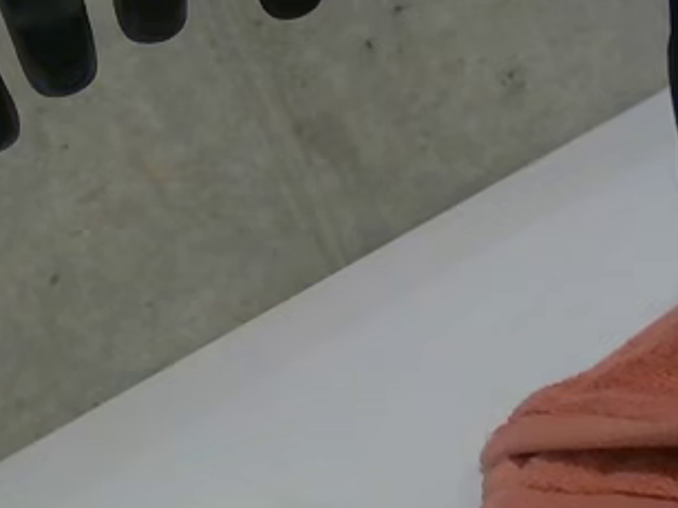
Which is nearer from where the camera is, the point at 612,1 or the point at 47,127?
the point at 47,127

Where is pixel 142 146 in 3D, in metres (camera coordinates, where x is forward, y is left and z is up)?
(0.663, 0.149, 0.080)

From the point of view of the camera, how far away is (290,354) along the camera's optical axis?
0.550 meters

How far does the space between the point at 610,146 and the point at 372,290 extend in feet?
0.821

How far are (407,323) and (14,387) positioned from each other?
1.027 feet

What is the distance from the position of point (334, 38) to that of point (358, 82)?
40 mm

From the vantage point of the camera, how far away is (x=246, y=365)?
1.884 feet

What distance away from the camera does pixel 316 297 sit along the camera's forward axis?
671 mm

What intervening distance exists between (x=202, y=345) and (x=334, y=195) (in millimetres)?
165

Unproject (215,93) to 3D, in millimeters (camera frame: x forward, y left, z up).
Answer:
(683, 96, 122)

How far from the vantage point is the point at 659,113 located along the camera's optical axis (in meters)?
0.755

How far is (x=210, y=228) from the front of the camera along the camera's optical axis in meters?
0.685

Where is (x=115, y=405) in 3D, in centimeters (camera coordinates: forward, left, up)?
(62.9, 16.5, -11.2)

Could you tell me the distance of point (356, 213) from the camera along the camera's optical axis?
0.732 metres

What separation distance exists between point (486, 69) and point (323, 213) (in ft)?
0.640

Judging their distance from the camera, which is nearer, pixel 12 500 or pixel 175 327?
pixel 12 500

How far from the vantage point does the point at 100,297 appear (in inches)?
25.75

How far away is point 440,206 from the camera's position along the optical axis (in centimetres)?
75.8

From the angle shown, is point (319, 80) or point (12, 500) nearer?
point (12, 500)

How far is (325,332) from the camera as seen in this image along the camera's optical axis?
0.564 m

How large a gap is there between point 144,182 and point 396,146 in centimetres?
21.3
